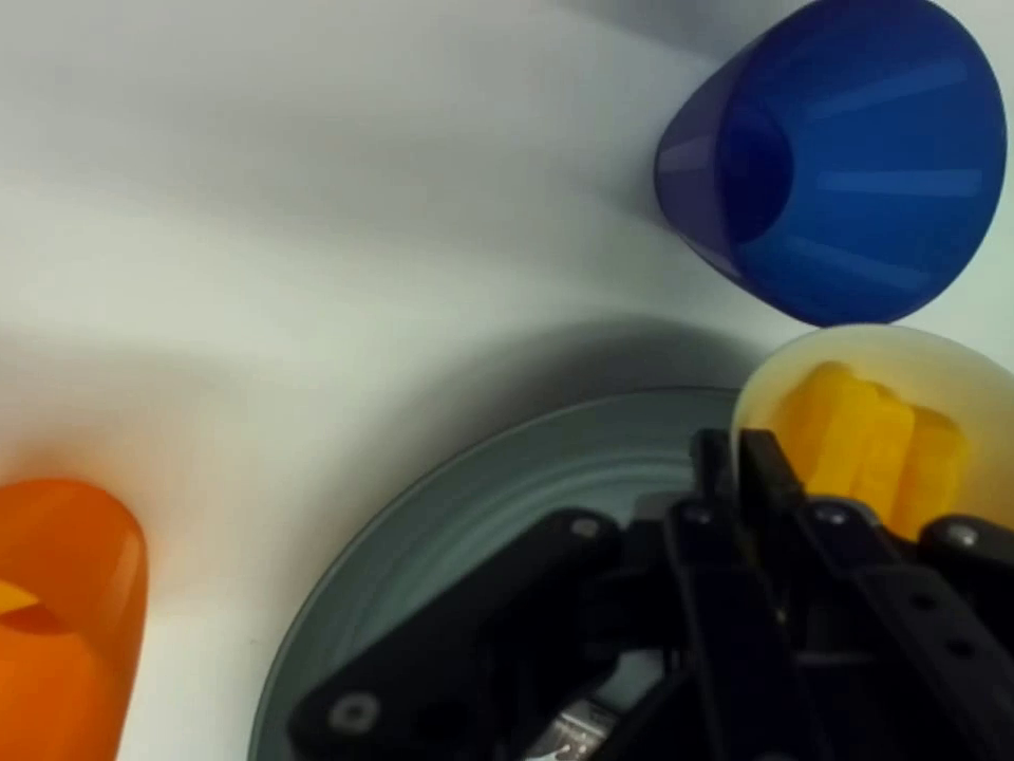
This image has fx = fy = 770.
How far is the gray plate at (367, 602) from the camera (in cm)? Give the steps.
True size ≈ 14.9 cm
Edges: (267, 679), (691, 390)
Apparent size = √((691 − 267)² + (679 − 390)²) = 513 px
Distance = focal length × true size ÷ apparent size = 770 × 14.9 ÷ 513 = 22.4 cm
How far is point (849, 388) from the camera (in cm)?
18.0
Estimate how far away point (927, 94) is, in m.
0.19
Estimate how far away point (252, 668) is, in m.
0.26
